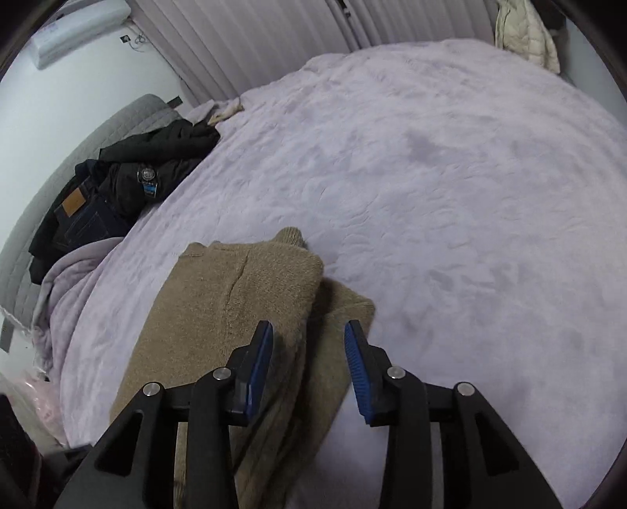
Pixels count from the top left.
what is distance of the surface at column 402, row 114 to the camera
Answer in inches. Answer: 10.6
i need the depth for the surface at column 369, row 414
Answer in inches. Answer: 2.6
From the camera's point of view, is the surface at column 191, row 209 or the surface at column 105, row 277 farther away? Answer: surface at column 105, row 277
what depth is the surface at column 136, row 141 at
Answer in inches. Answer: 19.2
How far back from the lens is the surface at column 189, row 358? Answer in inches. Answer: 6.4
Measure the straight-line distance from the surface at column 136, row 141 to the surface at column 369, row 414. Answer in inches. Answer: 30.4
